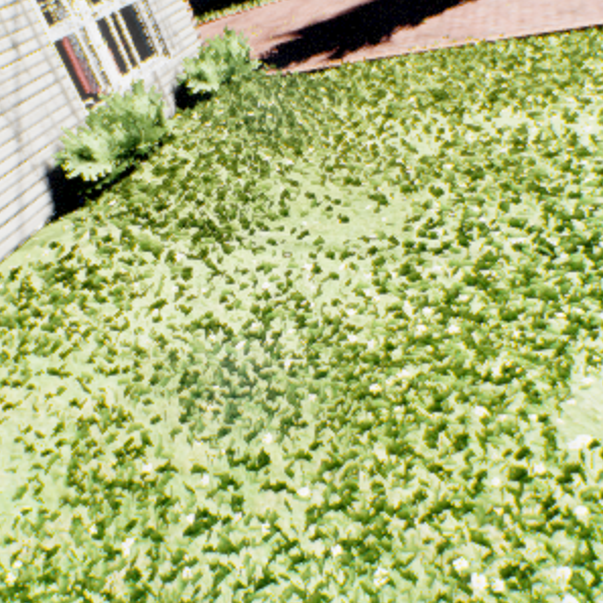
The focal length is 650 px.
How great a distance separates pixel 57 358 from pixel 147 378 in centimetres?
90

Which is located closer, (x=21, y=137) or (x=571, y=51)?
(x=21, y=137)

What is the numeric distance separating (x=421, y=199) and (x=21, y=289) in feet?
14.7

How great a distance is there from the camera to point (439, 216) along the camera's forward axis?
22.2 feet

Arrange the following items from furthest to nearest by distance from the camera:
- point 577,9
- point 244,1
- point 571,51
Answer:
point 244,1
point 577,9
point 571,51

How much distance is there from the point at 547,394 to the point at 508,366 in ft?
1.23

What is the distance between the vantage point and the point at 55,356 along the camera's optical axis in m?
5.83

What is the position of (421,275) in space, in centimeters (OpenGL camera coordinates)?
(108, 28, -607)

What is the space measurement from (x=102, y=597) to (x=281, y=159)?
583cm

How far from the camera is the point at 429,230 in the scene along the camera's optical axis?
6.69 meters

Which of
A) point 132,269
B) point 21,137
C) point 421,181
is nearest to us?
point 132,269

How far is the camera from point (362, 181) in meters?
7.72

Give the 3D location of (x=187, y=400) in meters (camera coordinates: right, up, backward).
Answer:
(-0.92, -0.76, -5.22)

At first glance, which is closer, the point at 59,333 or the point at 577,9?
the point at 59,333

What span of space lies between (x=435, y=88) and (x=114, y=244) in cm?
583

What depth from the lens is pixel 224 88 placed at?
11.4 meters

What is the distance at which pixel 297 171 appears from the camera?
8.11 m

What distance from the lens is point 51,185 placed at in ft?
28.4

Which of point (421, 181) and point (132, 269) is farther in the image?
point (421, 181)

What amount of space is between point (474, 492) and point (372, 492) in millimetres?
611

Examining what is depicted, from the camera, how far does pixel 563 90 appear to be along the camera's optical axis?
8.80 m

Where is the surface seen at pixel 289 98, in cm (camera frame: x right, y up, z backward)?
(-22, 334, -1027)

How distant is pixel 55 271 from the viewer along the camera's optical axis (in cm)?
701
